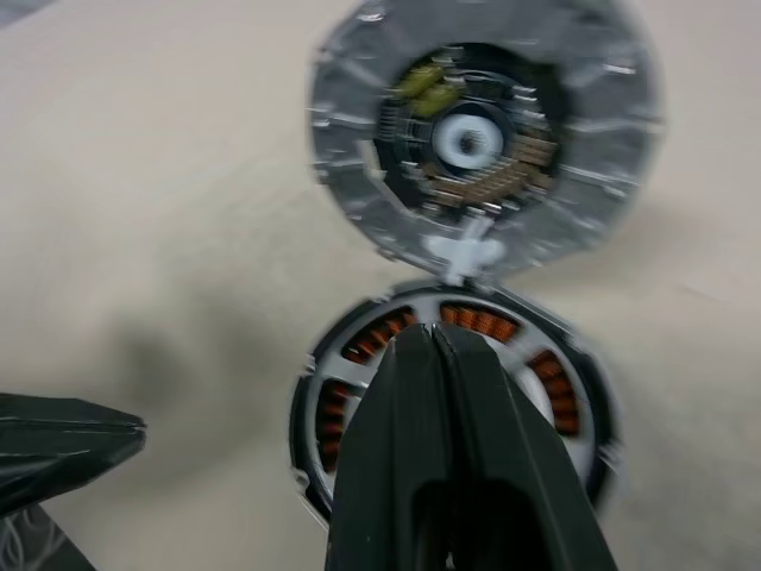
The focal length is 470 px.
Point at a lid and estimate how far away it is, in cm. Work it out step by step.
Location: (484, 130)
Edge pixels: (314, 142), (651, 142)
Apparent span = 651 - 314 = 337 px
Actual span ≈ 8.9 cm
Depth = focal length · actual span / apparent span = 470 · 8.9 / 337 = 12.4 cm
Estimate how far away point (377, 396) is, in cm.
7.2
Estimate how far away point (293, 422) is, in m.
0.13
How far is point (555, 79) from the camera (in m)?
0.11
